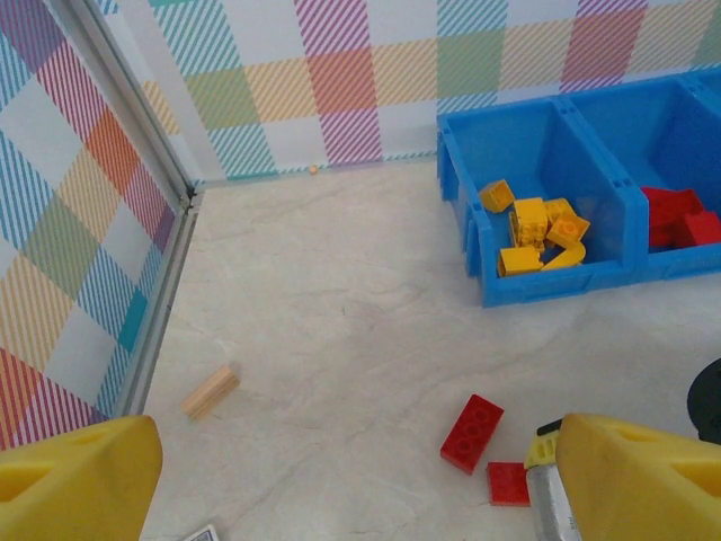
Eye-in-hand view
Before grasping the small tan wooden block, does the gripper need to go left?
yes
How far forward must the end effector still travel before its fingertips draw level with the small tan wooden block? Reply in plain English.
Looking down the gripper's axis, the fingertips are behind the small tan wooden block by 29.5 cm.
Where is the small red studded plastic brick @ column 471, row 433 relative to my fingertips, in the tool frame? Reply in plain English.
Using the gripper's own axes, the move from the fingertips to the small red studded plastic brick @ column 471, row 433 is 10.6 cm to the right, 23.4 cm down and 22.7 cm forward.
